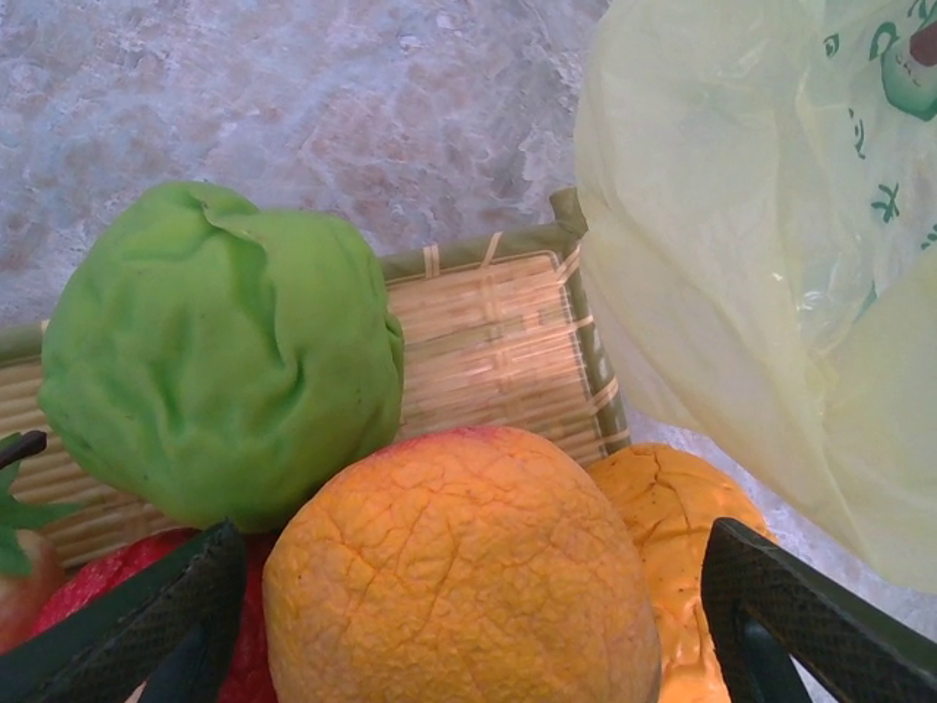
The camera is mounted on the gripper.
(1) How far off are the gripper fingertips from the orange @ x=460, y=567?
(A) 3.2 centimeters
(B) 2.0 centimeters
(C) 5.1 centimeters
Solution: B
